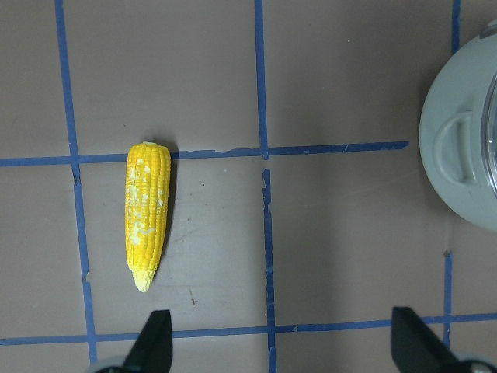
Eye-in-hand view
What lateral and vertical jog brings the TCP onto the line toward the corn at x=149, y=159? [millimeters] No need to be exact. 129 left; 61 up
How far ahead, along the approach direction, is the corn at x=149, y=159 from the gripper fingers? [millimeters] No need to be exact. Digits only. 254
